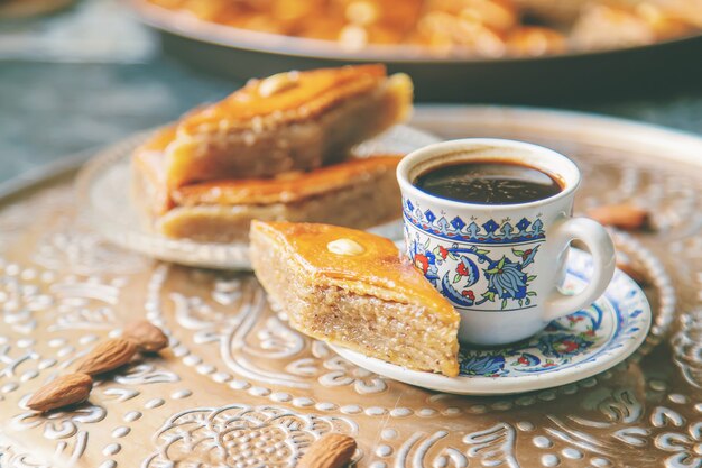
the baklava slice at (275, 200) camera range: 48 cm.
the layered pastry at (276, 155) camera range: 51 cm.
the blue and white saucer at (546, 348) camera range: 41 cm.
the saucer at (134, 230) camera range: 49 cm.
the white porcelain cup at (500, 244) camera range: 40 cm.
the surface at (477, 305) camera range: 41 cm.
